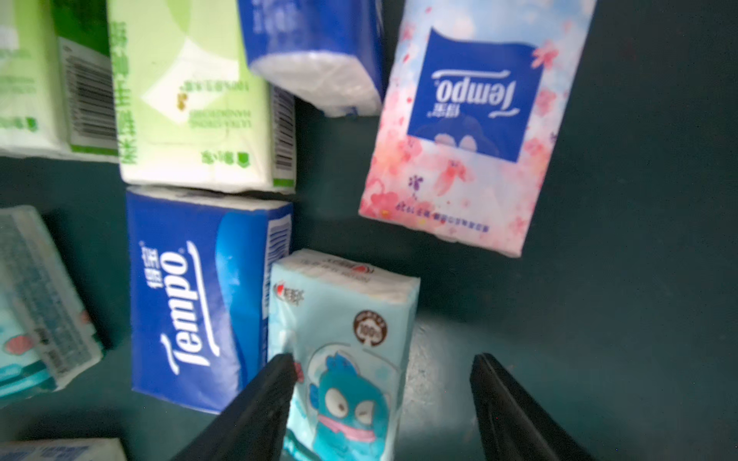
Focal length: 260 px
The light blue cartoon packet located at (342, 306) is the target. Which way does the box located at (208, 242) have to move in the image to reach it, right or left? right
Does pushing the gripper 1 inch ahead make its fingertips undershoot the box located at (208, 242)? no
